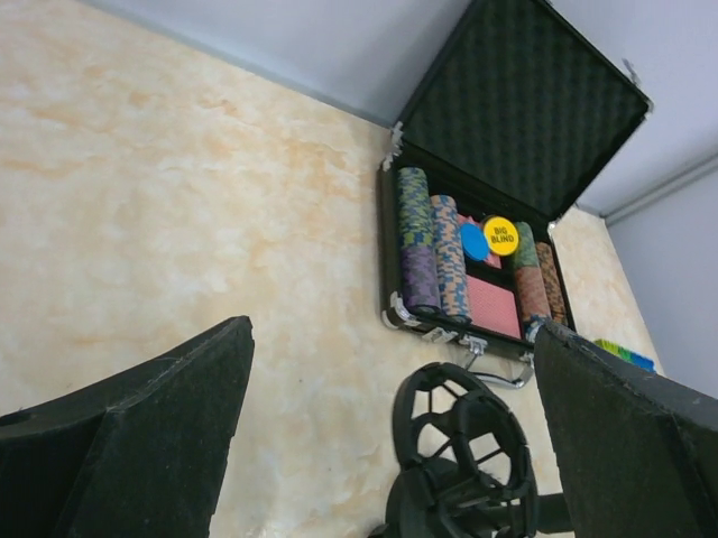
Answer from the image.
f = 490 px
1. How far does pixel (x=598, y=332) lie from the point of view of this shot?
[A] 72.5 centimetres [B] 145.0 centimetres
[A]
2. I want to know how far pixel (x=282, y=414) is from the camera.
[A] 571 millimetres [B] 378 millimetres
[B]
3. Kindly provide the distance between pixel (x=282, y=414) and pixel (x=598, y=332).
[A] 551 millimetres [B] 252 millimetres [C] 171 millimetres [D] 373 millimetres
[A]
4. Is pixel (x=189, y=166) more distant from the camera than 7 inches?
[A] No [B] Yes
[B]
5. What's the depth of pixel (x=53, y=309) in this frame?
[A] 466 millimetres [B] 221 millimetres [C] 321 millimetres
[C]
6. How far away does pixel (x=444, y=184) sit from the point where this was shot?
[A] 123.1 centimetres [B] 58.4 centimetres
[B]
